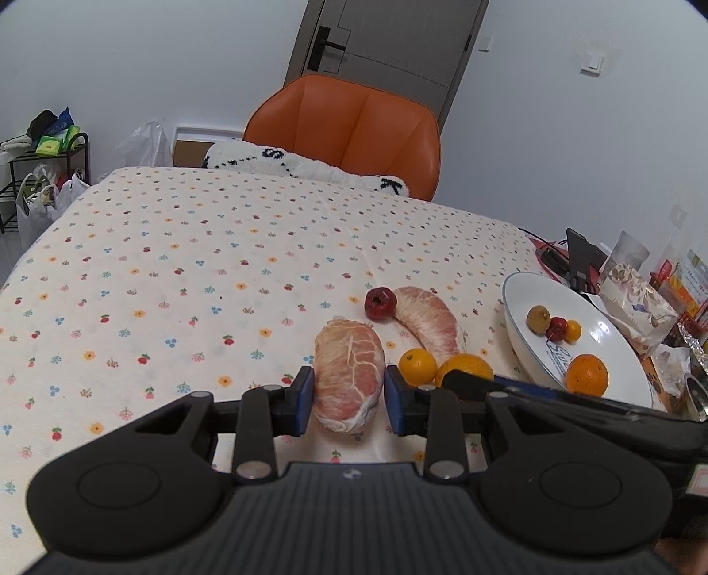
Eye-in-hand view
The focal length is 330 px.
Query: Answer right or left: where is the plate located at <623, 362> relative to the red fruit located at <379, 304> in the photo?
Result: right
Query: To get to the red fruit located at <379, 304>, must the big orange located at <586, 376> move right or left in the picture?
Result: left
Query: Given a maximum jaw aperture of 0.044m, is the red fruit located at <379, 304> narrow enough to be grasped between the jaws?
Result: yes
